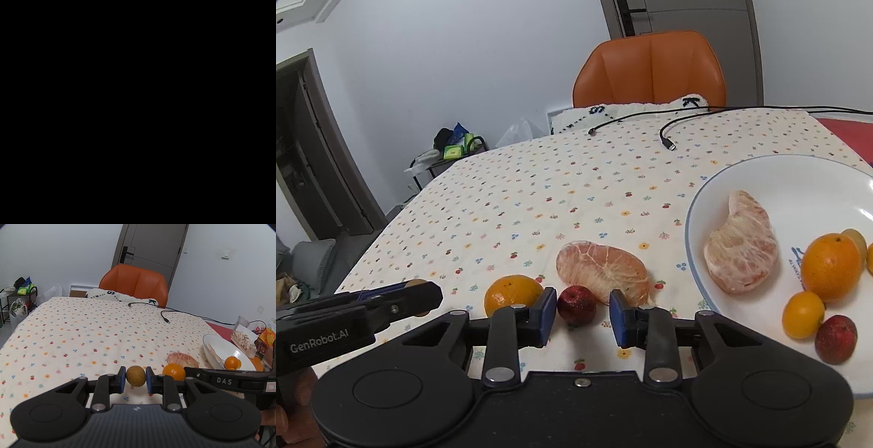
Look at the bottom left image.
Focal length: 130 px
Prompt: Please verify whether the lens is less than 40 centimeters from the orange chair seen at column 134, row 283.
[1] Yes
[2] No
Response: [2] No

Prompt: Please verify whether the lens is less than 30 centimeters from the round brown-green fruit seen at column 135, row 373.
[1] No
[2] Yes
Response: [2] Yes

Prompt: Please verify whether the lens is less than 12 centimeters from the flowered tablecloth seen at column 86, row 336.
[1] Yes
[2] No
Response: [2] No

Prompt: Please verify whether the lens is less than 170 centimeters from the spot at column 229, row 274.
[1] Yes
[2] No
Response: [1] Yes

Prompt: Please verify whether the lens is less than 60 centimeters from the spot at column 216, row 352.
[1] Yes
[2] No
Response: [1] Yes

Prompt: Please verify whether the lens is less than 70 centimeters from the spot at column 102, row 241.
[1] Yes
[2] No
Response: [2] No

